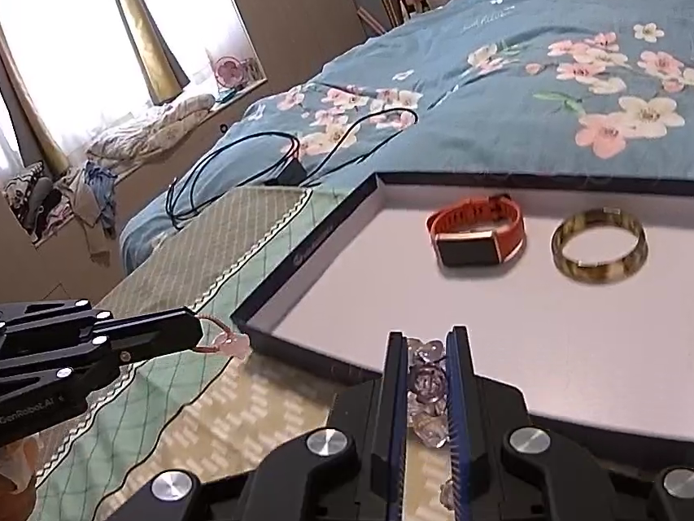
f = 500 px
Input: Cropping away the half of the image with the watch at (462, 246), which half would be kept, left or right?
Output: left
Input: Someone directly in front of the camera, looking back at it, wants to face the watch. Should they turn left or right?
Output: left
